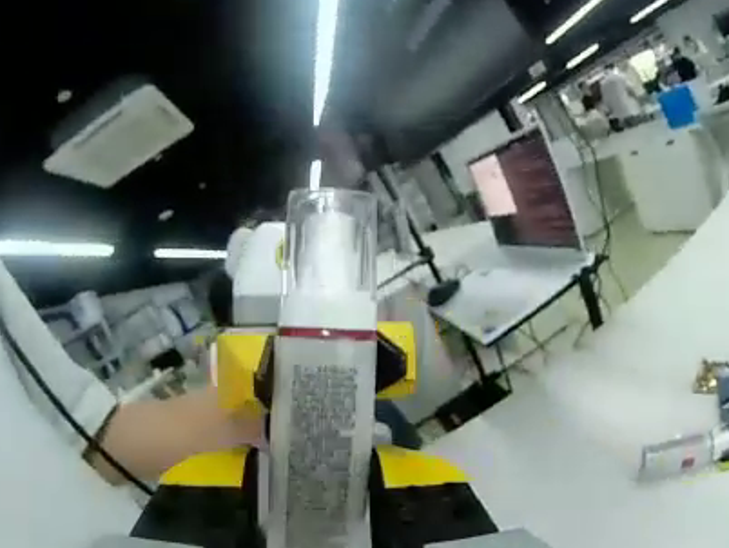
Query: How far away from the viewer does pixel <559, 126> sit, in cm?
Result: approx. 467.4 centimeters
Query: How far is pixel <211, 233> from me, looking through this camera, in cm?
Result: approx. 513.1 centimeters
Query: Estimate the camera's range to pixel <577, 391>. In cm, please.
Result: approx. 50.2 centimeters
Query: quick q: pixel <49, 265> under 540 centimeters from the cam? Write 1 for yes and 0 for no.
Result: 1
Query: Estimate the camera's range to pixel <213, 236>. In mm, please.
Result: approx. 5189 millimeters
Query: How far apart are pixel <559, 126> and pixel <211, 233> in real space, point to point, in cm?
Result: approx. 521.5 centimeters
